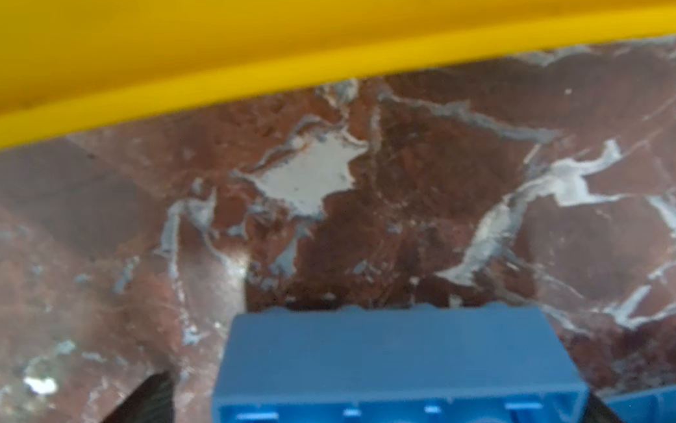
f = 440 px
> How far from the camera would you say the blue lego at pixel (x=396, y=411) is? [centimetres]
8.2 centimetres
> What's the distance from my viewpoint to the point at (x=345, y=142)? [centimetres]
8.1 centimetres
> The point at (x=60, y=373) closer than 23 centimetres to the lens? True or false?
True
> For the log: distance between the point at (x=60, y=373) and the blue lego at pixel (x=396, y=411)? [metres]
0.076 metres
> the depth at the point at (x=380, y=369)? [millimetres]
81 millimetres
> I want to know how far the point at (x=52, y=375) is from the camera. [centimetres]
10.6 centimetres
